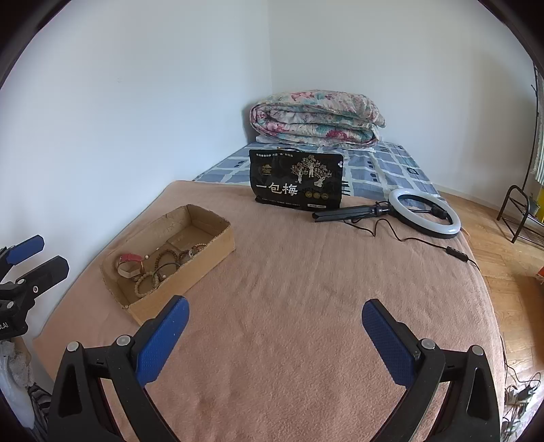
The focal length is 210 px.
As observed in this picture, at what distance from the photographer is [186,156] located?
0.736 m

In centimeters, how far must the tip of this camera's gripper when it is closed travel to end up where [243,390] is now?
18.9

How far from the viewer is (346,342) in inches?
10.29

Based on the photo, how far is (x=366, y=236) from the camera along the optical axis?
1.466 ft

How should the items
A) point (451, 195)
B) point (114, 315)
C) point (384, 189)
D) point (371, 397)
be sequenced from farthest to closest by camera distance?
point (451, 195), point (384, 189), point (114, 315), point (371, 397)

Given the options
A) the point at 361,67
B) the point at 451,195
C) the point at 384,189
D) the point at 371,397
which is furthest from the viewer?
the point at 451,195

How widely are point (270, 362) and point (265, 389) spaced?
0.135ft

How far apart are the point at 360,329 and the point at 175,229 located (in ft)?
1.456

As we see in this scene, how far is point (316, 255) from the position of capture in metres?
0.409

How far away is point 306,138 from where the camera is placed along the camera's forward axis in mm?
1070

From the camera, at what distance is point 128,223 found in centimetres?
54.1

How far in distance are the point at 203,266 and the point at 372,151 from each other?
1.099m

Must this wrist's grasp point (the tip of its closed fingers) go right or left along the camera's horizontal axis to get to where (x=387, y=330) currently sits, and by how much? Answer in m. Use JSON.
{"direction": "right", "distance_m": 0.050}

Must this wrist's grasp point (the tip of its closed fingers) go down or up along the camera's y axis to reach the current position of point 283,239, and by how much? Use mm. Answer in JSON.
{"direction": "up", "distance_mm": 30}

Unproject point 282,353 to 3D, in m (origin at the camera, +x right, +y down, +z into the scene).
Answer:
(0.012, 0.163, 0.258)

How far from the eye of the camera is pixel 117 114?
0.394m

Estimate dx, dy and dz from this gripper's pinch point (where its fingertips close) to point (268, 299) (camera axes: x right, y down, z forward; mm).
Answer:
(-10, 68, 204)

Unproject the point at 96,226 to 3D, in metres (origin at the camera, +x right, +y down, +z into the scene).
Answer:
(-0.493, -0.026, 0.427)

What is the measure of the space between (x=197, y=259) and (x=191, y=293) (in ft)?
0.216

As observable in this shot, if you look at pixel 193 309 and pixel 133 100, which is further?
pixel 133 100

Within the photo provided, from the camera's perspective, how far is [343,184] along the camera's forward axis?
67.9cm

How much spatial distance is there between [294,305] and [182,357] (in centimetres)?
19.4

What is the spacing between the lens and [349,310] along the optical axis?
0.304 meters

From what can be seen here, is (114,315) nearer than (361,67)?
Yes

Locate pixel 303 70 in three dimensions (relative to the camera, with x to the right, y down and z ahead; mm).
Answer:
(217, -1218, 1171)

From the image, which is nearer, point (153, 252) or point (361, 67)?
point (153, 252)

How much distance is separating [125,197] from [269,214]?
44.4cm
